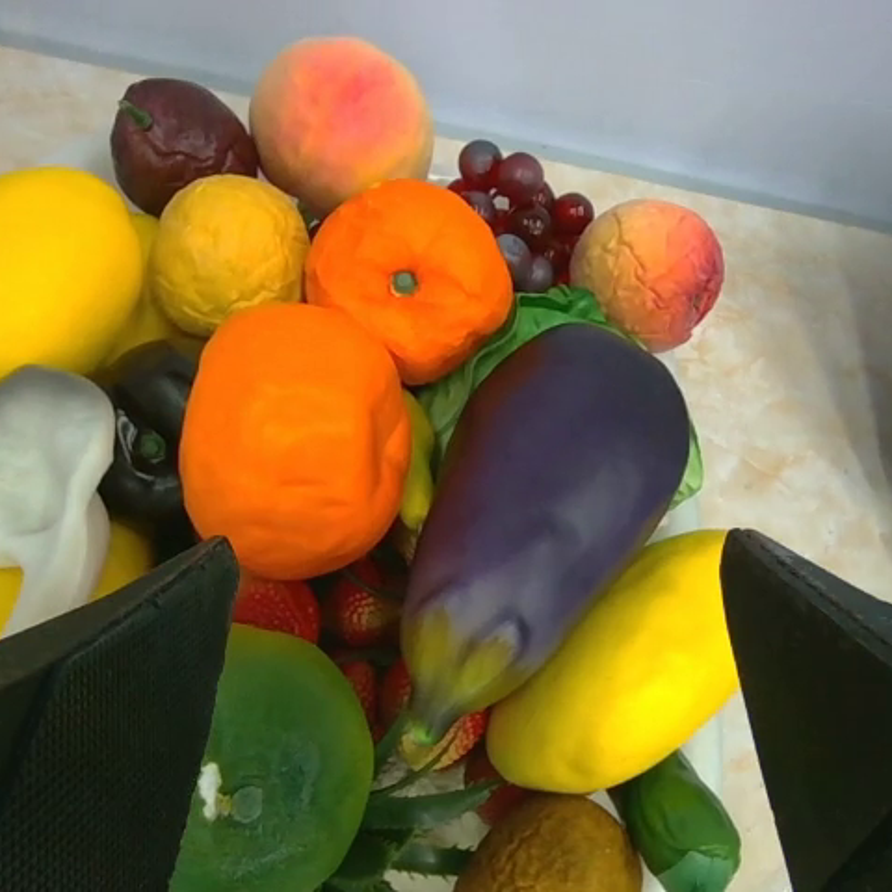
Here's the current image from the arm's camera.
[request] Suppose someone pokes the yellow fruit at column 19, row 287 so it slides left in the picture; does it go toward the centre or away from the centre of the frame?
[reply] Away from the centre.
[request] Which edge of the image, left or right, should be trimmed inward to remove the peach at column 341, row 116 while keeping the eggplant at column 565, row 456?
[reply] Left.
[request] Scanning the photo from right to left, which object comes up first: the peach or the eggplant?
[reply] The eggplant.
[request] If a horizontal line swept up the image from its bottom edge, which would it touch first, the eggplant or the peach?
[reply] The eggplant.
